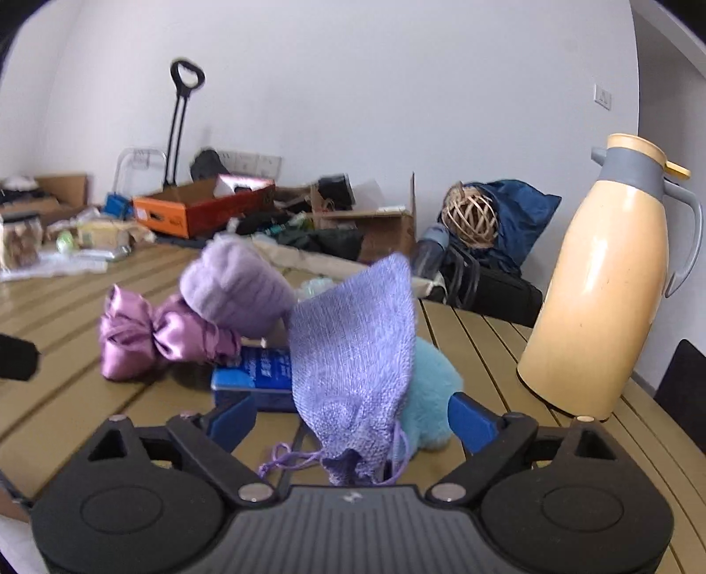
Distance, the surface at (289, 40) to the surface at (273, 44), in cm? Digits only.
5.9

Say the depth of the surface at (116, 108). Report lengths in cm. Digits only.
93.7

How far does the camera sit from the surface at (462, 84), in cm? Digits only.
88.6

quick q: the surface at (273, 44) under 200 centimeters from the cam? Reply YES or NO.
YES

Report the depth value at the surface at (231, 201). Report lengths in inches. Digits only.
27.9

